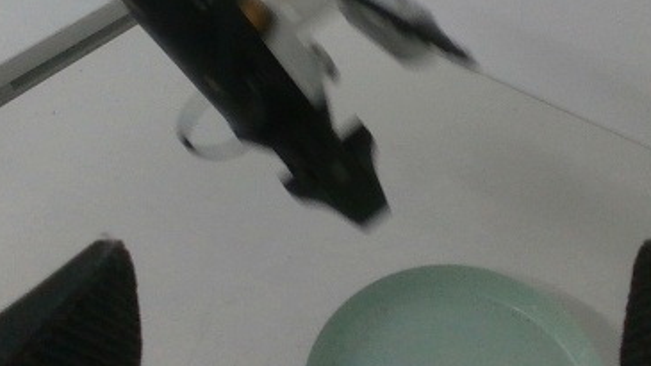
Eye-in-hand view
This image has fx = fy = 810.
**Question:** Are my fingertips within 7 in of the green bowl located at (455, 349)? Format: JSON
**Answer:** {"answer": false}

